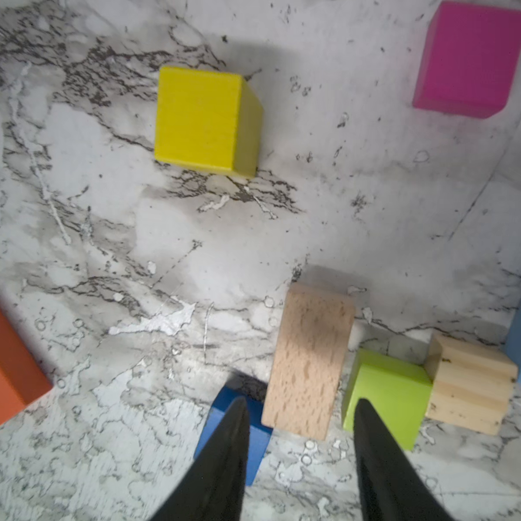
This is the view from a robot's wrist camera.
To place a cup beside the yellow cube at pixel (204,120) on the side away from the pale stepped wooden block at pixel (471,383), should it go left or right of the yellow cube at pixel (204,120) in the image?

Left.

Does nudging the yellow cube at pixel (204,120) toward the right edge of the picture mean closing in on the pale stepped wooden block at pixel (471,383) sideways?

Yes.

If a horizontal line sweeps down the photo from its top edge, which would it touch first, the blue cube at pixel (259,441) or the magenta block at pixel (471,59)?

The magenta block.

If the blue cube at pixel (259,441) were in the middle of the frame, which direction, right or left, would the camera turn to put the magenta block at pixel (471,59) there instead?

Right.

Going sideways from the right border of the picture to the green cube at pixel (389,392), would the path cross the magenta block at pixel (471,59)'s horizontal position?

Yes.

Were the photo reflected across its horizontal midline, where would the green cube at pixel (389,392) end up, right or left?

Right.

